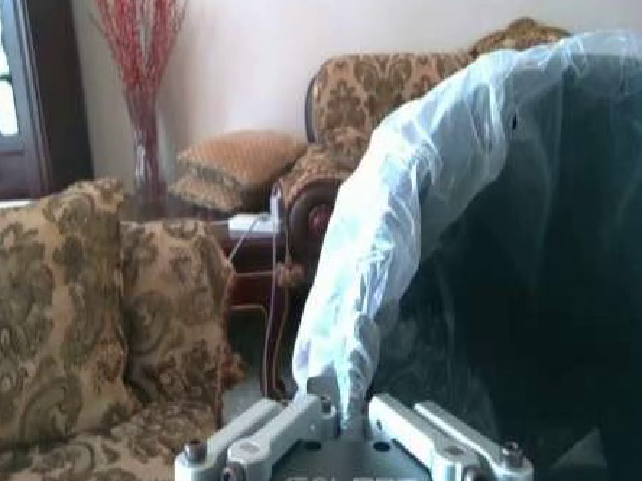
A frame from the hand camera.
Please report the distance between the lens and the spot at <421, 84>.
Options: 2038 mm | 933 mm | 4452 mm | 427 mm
2038 mm
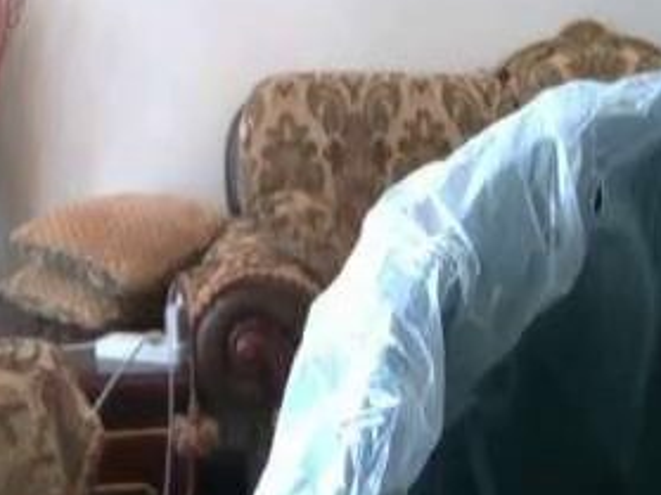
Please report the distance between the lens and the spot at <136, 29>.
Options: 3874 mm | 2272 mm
2272 mm
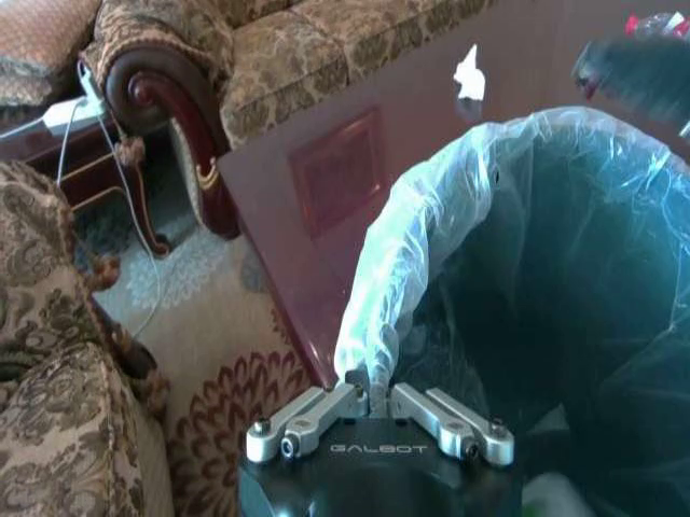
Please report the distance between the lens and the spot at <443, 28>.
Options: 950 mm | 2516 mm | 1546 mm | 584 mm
1546 mm
